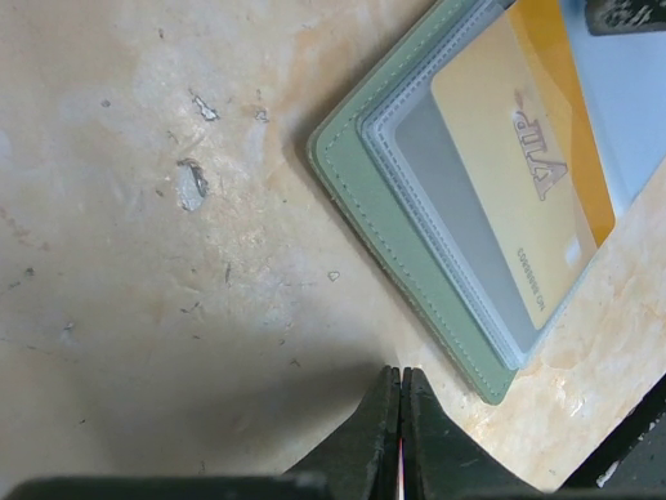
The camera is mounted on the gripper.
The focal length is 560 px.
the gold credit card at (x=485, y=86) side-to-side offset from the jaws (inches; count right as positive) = +0.8
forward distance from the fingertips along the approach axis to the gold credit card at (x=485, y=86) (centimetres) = 5.3
